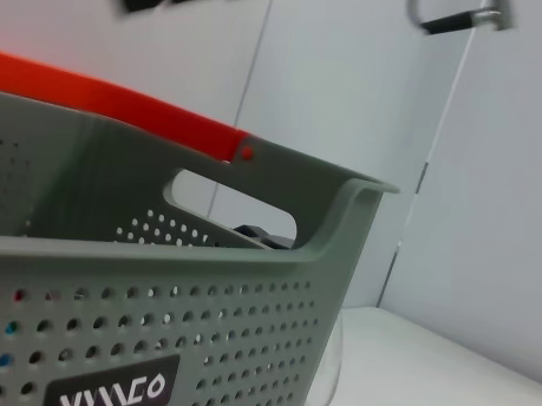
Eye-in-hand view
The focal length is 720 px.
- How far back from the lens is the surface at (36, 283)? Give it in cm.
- 21.4 cm.
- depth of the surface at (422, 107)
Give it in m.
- 0.897 m.
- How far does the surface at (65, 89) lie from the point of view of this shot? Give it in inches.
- 19.5 in.
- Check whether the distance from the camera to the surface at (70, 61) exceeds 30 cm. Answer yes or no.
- Yes.
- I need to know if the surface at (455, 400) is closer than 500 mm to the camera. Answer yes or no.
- No.
